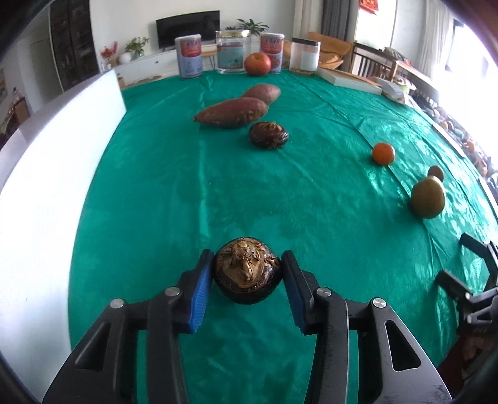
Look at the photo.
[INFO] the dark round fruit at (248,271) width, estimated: 35mm
